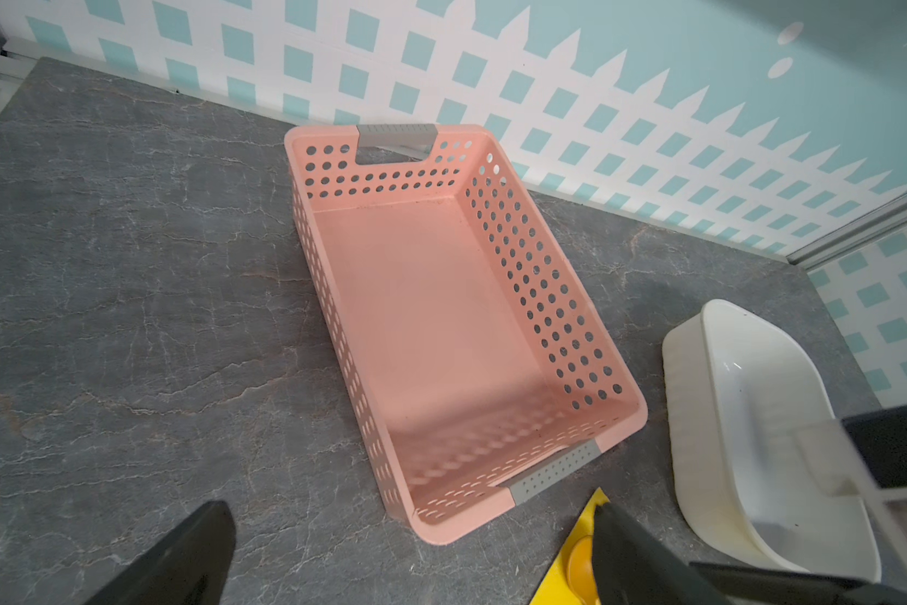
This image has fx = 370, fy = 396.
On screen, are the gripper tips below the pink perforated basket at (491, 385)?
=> Yes
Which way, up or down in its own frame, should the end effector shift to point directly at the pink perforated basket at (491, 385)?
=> Down
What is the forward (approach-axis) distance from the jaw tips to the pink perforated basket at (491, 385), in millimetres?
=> Around 217 mm
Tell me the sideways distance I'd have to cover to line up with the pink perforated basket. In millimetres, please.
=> 80 mm to the right
